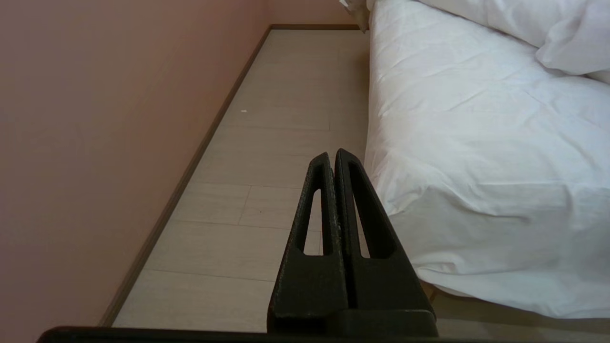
Operator: In this picture, how far from the camera is the floor at (286, 105)?
[1] 138.3 inches
[2] 67.8 inches
[3] 33.2 inches
Robot: 2
Operator: Next: the spot at pixel (544, 273) or the spot at pixel (72, 139), which is closer to the camera?
[1] the spot at pixel (544, 273)
[2] the spot at pixel (72, 139)
Robot: 1
Operator: depth check: the spot at pixel (529, 189) vs the spot at pixel (244, 20), which is farther
[1] the spot at pixel (529, 189)
[2] the spot at pixel (244, 20)
Robot: 2
Operator: For the log: distance between the floor at (286, 105) and the spot at pixel (544, 273)?
[1] 55.2 inches
[2] 110.3 inches
Robot: 1
